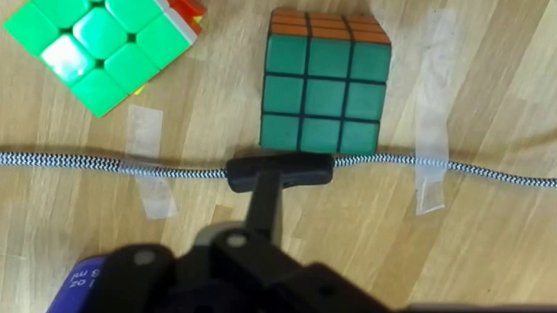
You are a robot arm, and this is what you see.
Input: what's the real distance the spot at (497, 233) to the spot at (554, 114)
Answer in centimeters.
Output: 9 centimeters
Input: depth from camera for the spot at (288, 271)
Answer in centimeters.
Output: 10 centimeters
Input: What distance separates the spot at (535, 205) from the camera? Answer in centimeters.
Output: 32 centimeters
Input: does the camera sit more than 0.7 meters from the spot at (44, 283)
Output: no
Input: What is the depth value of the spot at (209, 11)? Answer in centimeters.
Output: 27 centimeters
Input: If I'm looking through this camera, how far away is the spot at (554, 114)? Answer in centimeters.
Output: 29 centimeters
